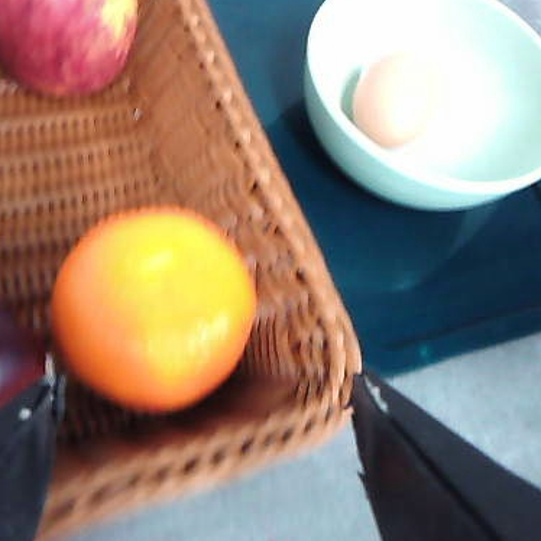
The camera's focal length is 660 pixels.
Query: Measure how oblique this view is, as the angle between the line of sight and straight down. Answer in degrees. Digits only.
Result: 30
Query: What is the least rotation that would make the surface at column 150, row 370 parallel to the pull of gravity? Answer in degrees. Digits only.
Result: 43
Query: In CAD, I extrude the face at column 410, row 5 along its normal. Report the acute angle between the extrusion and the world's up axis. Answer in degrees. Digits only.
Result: 68
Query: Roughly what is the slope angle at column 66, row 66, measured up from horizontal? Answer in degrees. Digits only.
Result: 82
